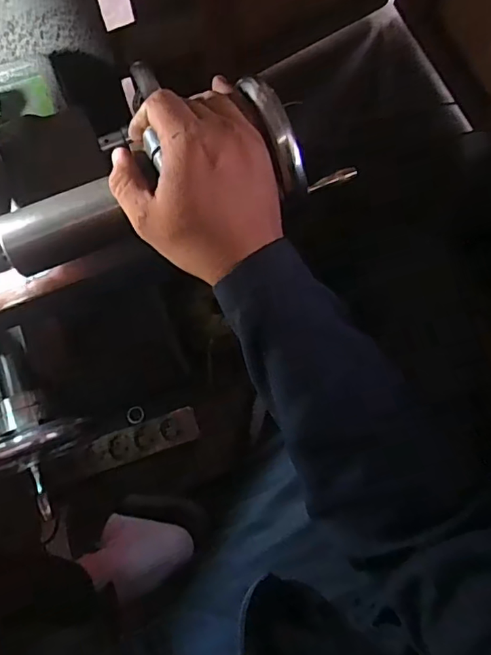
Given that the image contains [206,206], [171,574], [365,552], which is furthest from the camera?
[171,574]

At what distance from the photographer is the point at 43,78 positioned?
0.610 meters

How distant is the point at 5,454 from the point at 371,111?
46.16 inches

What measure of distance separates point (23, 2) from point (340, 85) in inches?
35.77

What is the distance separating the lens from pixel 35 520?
0.853m

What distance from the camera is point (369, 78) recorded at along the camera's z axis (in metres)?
1.251

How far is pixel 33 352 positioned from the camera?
0.833 metres

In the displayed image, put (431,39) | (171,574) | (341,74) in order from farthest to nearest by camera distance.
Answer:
(341,74), (431,39), (171,574)

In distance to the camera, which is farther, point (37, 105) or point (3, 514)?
point (3, 514)

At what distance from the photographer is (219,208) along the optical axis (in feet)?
1.002

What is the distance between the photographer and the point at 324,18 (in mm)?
1133

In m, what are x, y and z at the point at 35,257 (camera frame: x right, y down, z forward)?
(-0.151, -0.051, 0.363)

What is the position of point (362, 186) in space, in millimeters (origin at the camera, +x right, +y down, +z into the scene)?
(314, -382, 1379)

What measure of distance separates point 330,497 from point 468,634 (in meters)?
0.100

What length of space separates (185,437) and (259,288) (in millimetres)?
607

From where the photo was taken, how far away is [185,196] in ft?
0.987

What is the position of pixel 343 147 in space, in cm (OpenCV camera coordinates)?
(26.1, -48.5, 136.2)

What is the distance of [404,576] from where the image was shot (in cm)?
34.9

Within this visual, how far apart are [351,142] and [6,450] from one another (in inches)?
46.17

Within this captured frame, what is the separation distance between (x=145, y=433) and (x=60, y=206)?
594mm

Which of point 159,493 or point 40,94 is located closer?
point 40,94

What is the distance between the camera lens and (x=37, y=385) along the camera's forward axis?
840 mm
